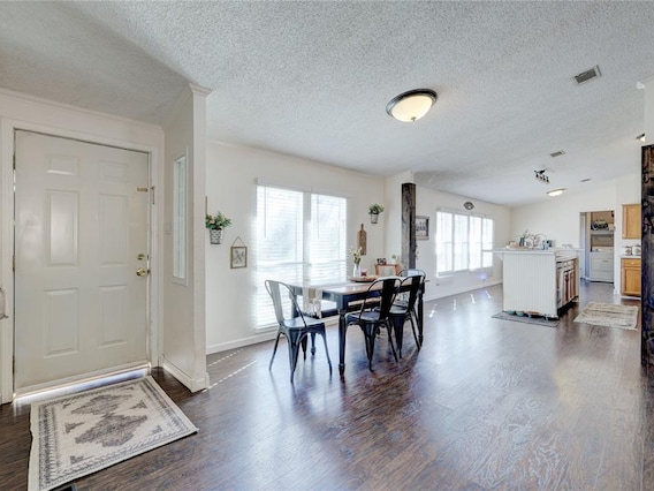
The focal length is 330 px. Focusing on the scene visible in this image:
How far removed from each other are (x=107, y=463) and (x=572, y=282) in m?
7.31

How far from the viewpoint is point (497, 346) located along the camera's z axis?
150 inches

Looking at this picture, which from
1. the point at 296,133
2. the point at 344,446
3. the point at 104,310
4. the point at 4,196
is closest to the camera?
the point at 344,446

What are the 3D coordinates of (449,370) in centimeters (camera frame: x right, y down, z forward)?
(115, 117, 312)

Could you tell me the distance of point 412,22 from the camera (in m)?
2.24

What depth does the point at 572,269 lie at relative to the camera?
6.22 m

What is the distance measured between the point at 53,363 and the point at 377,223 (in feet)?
14.4

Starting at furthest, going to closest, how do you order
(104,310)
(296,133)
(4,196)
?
(296,133) → (104,310) → (4,196)

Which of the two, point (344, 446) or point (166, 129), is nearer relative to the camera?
point (344, 446)

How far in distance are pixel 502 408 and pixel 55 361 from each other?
356 cm

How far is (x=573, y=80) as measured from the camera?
10.7 feet

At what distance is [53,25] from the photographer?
6.54 feet

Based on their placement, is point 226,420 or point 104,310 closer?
point 226,420

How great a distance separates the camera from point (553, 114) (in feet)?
13.1

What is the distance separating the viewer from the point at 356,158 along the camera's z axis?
15.3 ft

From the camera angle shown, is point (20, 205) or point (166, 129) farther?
point (166, 129)

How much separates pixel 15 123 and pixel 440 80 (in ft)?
11.4

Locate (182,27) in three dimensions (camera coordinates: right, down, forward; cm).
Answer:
(-89, -135, 207)

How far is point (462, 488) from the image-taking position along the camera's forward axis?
1633 mm

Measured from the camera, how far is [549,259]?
5072 mm

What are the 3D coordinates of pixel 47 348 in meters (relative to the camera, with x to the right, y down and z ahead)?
(-2.30, 0.85, 2.77)

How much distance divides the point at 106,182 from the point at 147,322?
136 centimetres

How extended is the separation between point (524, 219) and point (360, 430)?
10291mm
